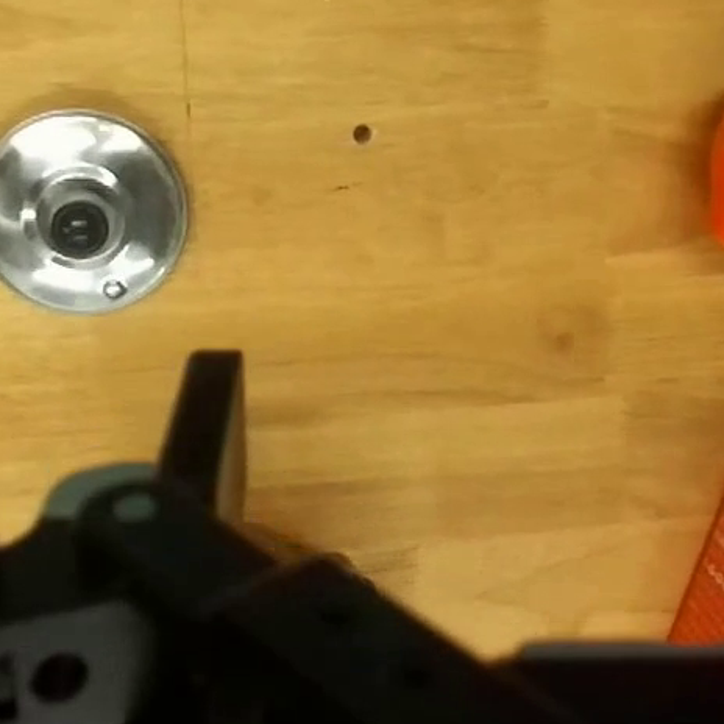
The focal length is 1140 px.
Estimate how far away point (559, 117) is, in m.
0.541
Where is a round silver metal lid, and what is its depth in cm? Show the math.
Location: (81, 208)
Edges: (79, 111), (79, 312)
Span in pixels = 312 - 111 = 201 px
True span ~ 9.2 cm
Distance = focal length * true span / span in pixels = 1140 * 9.2 / 201 = 52.2 cm
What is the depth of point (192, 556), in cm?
10.6
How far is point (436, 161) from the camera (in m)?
0.539
